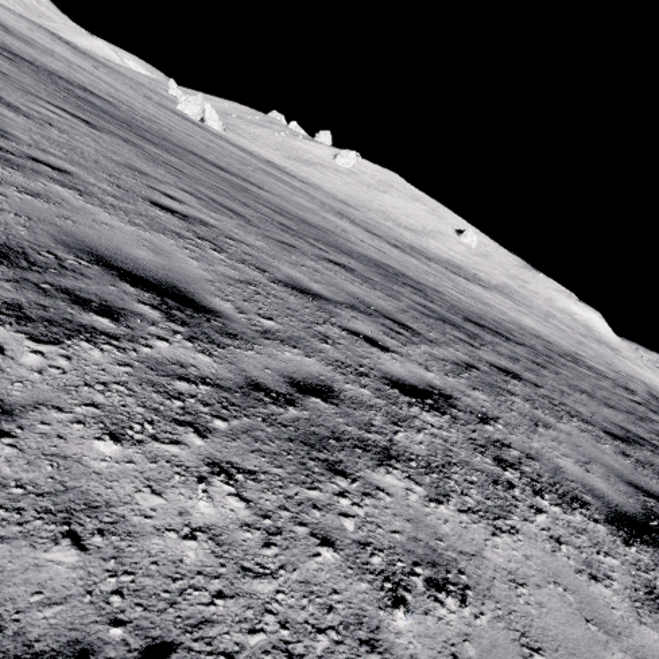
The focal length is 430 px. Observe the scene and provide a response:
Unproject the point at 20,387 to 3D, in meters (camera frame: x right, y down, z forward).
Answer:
(-1.15, 0.22, 1.66)

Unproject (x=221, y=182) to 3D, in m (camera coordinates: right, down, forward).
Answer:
(-3.09, -4.24, 12.86)

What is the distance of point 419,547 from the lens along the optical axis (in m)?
1.90

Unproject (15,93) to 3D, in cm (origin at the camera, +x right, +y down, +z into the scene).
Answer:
(-579, -435, 849)

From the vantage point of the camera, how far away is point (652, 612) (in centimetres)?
236

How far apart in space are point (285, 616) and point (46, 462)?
0.90m

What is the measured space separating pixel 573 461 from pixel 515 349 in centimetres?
740

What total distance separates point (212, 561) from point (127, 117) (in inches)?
763

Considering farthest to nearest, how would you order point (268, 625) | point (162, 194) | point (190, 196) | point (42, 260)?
point (190, 196) > point (162, 194) > point (42, 260) > point (268, 625)

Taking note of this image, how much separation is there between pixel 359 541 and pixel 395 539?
0.71 ft

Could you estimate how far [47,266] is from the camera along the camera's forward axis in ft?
8.83

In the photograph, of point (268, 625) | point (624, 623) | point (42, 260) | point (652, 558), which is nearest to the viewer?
point (268, 625)

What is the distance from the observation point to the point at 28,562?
1113 mm

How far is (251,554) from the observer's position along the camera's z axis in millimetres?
1446

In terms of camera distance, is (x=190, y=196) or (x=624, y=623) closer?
(x=624, y=623)

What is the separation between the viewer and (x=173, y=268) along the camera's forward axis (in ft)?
12.4

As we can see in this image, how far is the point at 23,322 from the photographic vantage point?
2.05m

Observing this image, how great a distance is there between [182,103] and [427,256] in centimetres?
3234

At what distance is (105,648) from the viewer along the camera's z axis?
1013 millimetres

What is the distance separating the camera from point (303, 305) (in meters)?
4.83

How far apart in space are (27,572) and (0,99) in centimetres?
863

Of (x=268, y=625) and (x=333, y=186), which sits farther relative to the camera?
(x=333, y=186)

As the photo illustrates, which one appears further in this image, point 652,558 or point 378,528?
point 652,558
